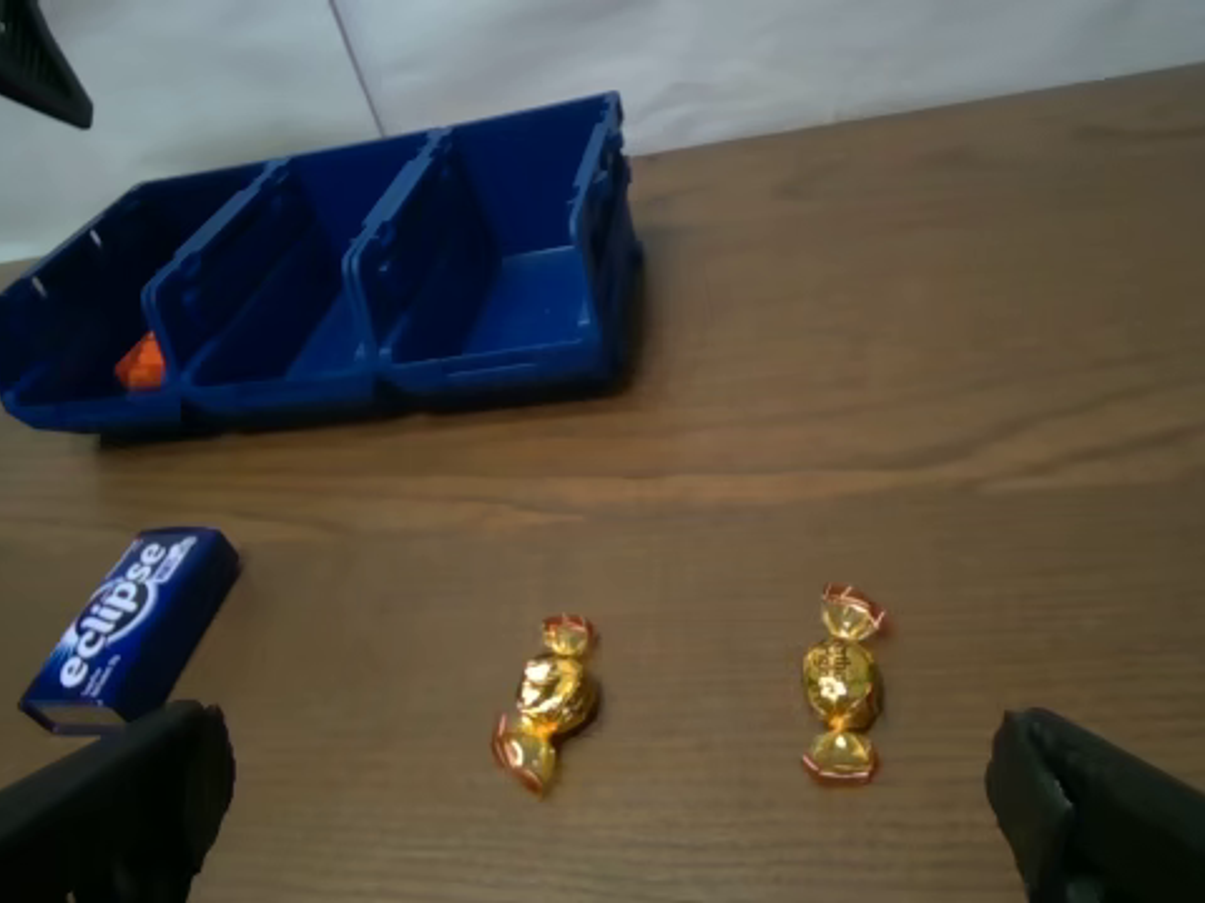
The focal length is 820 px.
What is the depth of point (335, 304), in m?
0.482
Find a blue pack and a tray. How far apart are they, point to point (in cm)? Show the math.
Blue pack: pixel (134, 623), depth ≈ 28.4 cm
Tray: pixel (500, 279), depth ≈ 46.4 cm
Gap in the image plane ≈ 18.9 cm
Depth gap = 46.4 - 28.4 = 18.0 cm
Total distance = sqrt(gap in the image plane^2 + depth gap^2) = sqrt(18.9^2 + 18.0^2) = 26.1 cm
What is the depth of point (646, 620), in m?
0.271
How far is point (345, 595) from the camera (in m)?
0.308
